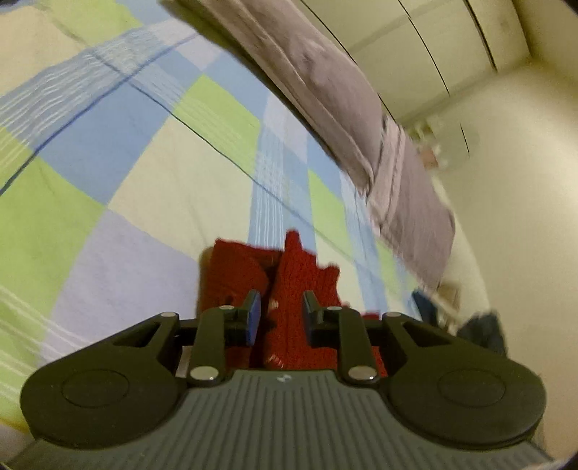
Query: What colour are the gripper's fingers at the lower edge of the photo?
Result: Black
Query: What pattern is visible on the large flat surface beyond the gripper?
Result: A pattern of coloured checks
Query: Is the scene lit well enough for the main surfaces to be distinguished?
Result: Yes, the scene is lit well enough to distinguish the main surfaces.
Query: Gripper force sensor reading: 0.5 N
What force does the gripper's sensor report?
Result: 0.5 N
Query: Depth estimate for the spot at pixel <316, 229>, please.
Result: Roughly 0.496 metres.
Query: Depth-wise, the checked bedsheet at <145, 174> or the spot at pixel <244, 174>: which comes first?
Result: The checked bedsheet at <145, 174>.
